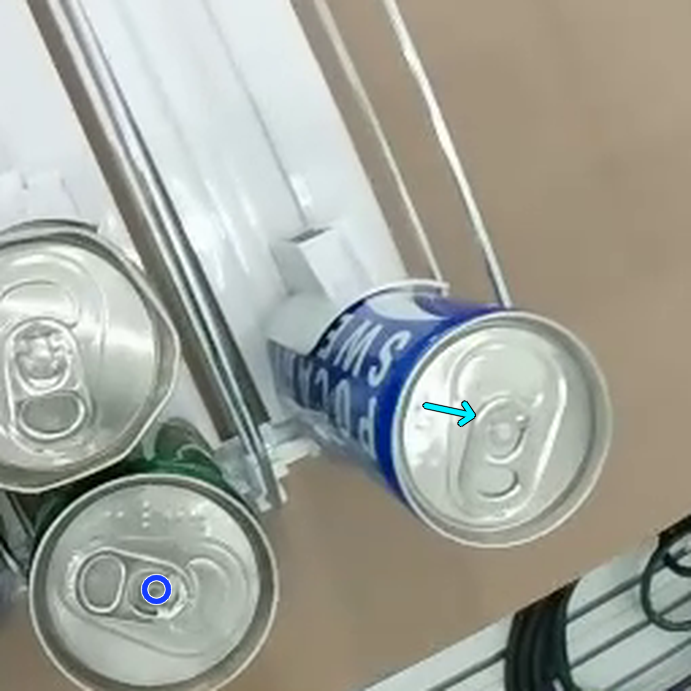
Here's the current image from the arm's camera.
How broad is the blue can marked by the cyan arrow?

Approximately 4.4 centimeters.

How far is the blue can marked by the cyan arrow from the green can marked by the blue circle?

That's roughly 7.5 centimeters.

